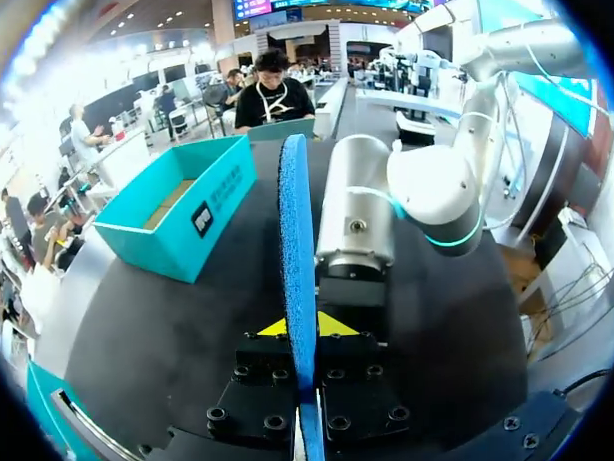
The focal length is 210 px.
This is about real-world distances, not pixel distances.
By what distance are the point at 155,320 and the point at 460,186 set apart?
502 millimetres

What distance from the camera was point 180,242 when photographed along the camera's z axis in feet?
1.03

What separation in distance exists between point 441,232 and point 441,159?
8.5 centimetres

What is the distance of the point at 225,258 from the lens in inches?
15.46

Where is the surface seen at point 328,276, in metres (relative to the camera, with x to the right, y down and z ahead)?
(0.022, 0.048, 0.217)

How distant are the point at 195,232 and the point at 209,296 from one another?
0.392 feet

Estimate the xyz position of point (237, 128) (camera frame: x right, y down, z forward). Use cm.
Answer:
(-50.3, -73.6, 134.5)

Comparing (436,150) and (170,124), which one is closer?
(436,150)

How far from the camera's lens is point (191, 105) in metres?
3.76

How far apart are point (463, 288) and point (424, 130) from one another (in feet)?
9.04

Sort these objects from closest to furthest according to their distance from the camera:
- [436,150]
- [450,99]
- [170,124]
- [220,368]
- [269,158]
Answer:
1. [436,150]
2. [220,368]
3. [269,158]
4. [450,99]
5. [170,124]

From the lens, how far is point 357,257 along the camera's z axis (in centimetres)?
21.3

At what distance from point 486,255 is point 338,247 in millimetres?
376

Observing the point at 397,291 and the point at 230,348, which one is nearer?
the point at 230,348

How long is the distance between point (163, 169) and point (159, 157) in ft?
0.14

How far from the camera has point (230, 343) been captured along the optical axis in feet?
0.90

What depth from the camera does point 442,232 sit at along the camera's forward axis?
214 mm

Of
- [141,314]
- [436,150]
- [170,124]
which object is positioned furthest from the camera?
[170,124]

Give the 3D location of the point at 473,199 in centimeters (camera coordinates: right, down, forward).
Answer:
(17.9, -3.4, 17.4)

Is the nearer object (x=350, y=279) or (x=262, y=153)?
(x=350, y=279)

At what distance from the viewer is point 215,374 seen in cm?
23.6

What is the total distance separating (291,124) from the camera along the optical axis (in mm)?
943

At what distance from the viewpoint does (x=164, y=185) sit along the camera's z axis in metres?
0.56
